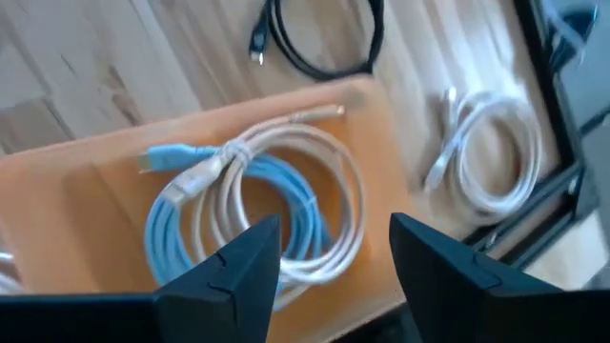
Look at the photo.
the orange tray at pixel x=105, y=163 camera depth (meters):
0.24
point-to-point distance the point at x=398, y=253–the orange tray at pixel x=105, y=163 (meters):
0.24
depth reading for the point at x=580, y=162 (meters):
0.43
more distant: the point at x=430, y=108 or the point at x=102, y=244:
point at x=430, y=108
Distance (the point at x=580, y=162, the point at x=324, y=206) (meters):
0.39
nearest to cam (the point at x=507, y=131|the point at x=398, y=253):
point at x=398, y=253
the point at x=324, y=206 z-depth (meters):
0.29
